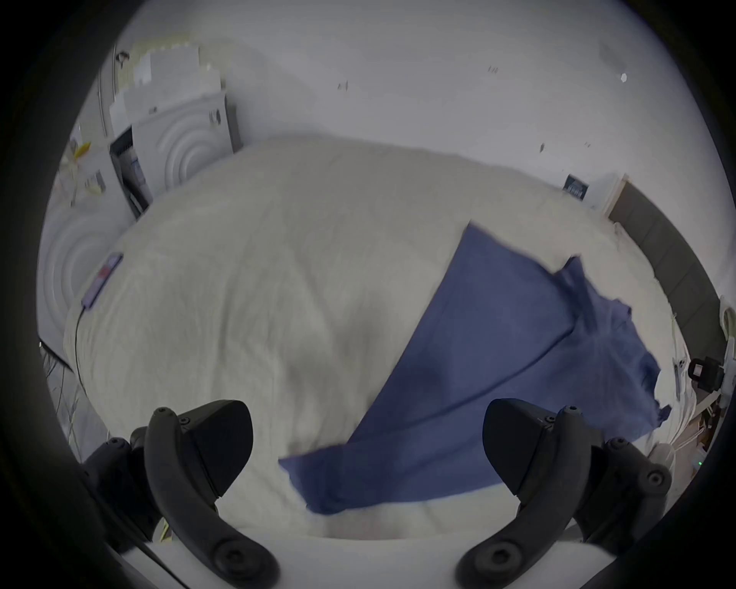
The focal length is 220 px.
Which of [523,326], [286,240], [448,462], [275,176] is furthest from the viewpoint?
[275,176]

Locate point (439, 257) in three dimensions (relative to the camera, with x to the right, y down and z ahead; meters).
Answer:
(0.110, -0.060, 0.324)

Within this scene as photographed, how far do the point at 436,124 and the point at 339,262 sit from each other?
36.46 inches

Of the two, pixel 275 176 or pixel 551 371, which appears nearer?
pixel 551 371

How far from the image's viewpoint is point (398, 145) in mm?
791

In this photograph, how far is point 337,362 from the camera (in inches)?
8.63

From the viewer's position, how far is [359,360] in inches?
8.73

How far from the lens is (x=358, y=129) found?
0.841 meters

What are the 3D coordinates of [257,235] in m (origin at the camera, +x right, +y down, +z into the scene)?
(-0.191, -0.103, 0.334)

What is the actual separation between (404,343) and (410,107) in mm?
1021

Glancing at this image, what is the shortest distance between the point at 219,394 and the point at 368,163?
66.2 centimetres

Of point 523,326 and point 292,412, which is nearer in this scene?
point 292,412

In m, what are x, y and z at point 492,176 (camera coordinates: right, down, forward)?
(0.455, -0.436, 0.641)

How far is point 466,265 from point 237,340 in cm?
33.1

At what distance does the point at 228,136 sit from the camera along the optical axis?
774 mm

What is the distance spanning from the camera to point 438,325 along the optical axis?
9.80 inches

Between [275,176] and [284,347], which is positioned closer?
[284,347]

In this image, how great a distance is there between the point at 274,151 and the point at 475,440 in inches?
38.70

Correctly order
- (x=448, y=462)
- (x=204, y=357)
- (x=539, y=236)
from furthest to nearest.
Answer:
(x=539, y=236) > (x=204, y=357) > (x=448, y=462)

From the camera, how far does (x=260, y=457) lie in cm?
15.2

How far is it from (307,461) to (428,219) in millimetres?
411

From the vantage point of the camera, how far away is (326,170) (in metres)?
0.522

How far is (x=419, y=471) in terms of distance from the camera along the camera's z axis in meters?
0.154
